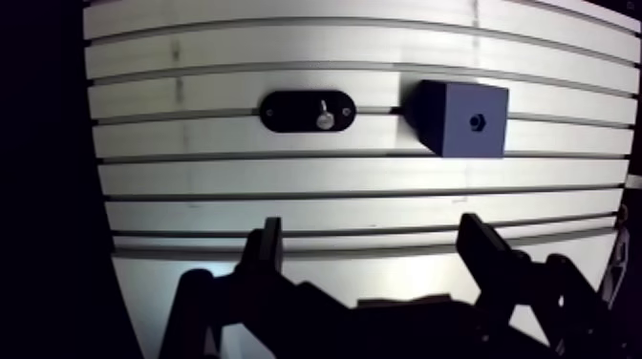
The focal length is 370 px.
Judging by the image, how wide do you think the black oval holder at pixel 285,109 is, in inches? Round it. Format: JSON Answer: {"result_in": 2}
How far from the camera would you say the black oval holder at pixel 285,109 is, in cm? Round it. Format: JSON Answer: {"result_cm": 39}
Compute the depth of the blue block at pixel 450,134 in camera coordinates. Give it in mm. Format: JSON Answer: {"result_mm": 340}
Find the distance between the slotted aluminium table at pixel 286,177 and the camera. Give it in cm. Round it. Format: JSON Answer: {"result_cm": 42}
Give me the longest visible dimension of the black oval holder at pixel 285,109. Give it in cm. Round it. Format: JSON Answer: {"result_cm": 11}
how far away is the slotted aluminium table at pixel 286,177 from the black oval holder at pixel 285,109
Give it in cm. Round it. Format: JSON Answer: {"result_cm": 8}
